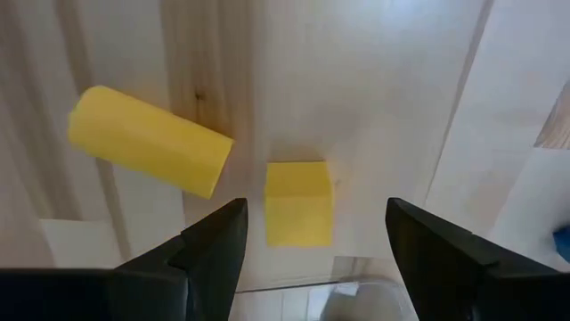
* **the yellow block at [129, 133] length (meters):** 0.061
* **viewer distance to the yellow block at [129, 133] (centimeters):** 11.6
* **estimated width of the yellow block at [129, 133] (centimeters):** 2.7
